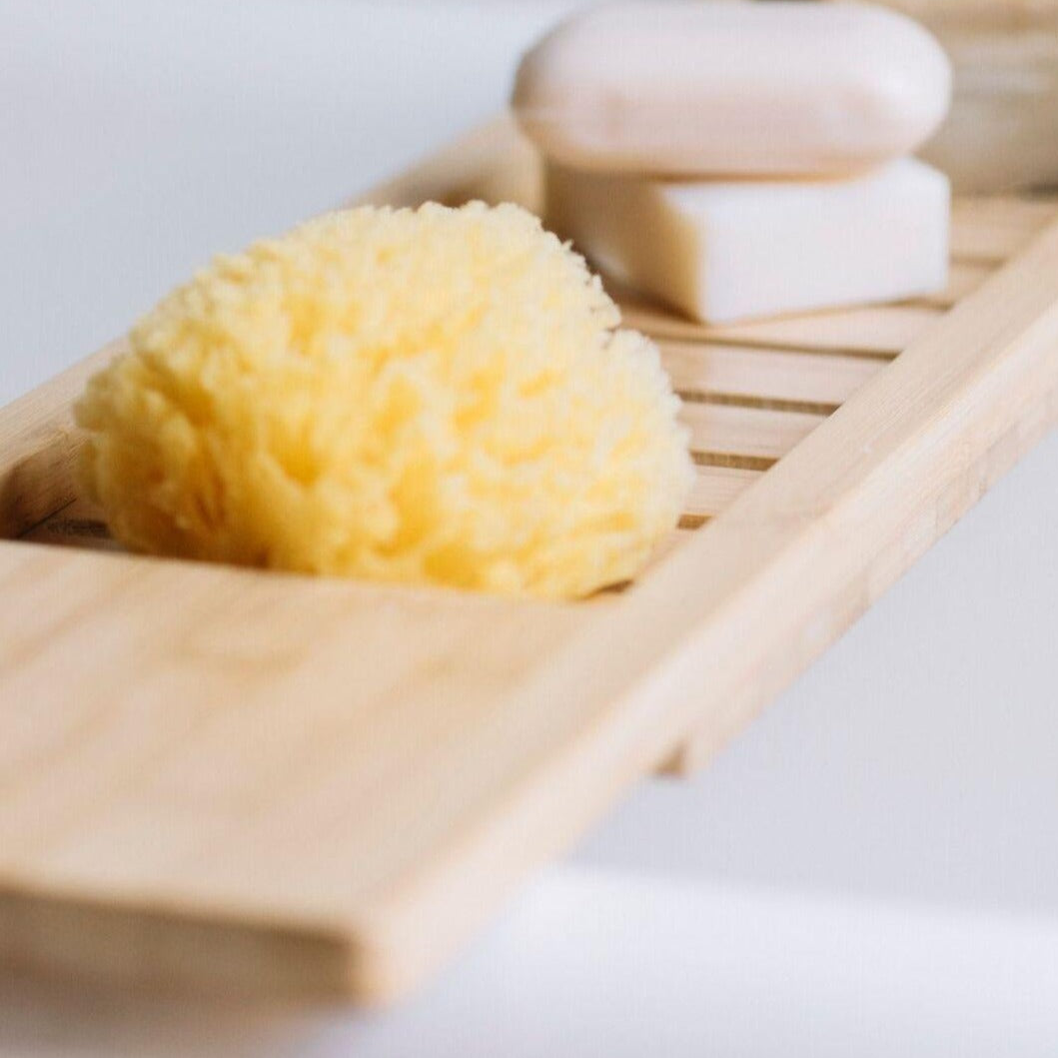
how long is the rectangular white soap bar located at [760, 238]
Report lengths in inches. 3.3
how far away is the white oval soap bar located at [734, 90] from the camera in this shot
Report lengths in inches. 28.6
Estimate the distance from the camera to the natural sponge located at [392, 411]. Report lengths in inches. 22.8
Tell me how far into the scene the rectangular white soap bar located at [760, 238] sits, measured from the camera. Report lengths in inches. 28.7
